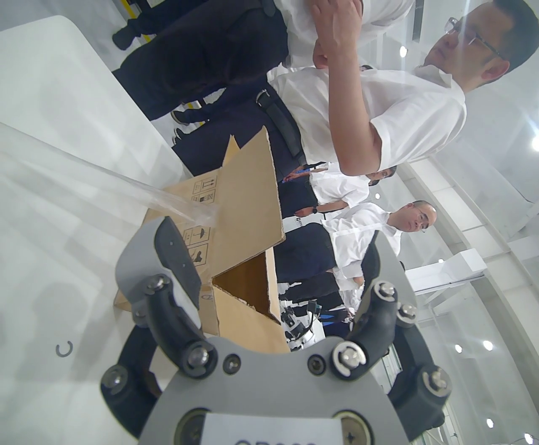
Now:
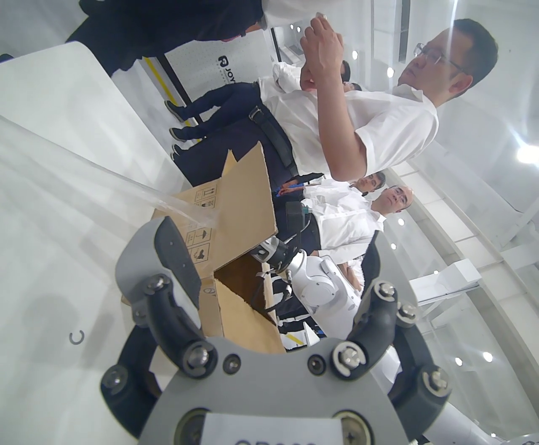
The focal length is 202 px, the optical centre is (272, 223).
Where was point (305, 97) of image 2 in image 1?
[316, 77]
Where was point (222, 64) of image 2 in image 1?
hidden
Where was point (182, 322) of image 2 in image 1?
on the gripper
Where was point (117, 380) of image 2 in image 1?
on the gripper
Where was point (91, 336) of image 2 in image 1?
[80, 347]
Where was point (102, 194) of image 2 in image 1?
[89, 187]
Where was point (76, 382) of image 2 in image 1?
[66, 396]
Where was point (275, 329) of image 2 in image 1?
[279, 327]
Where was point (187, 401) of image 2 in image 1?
on the gripper
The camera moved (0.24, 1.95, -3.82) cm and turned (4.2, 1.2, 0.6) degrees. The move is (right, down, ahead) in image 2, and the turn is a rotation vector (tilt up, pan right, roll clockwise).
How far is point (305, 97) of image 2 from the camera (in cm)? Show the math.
Same point in image 1: (316, 77)
Lens distortion: small
With the camera's turn undone = (316, 77) rotated by (-4.2, -1.2, -0.6) degrees = (308, 99)
Shift in x = 308 - 305 = 3 px, too small to triangulate
Depth ~ 65.3 cm
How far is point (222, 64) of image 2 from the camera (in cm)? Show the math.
Same point in image 1: hidden, so can't triangulate
Depth ~ 188.3 cm
